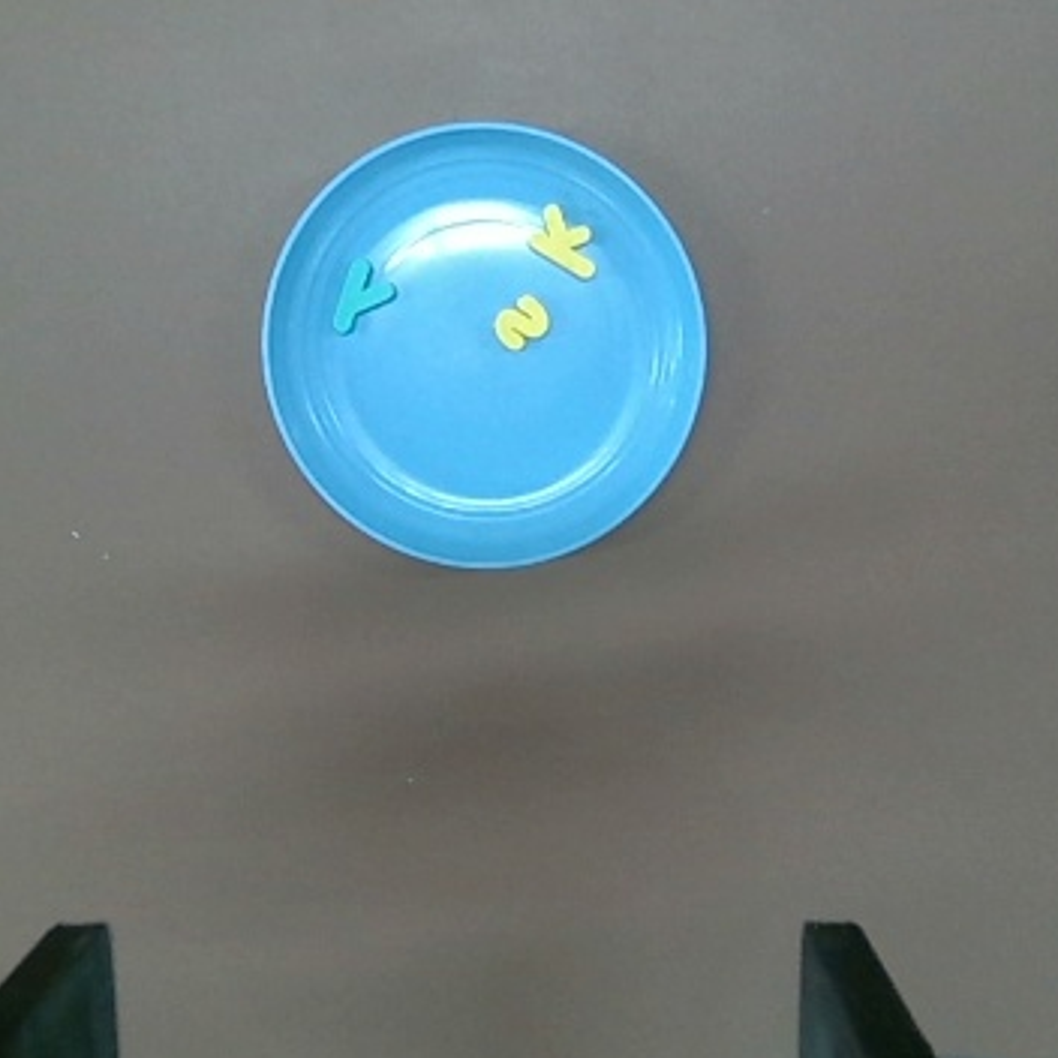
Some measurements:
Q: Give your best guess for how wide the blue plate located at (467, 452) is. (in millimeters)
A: Just about 200 mm.
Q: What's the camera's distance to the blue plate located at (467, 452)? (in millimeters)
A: Maybe 547 mm.
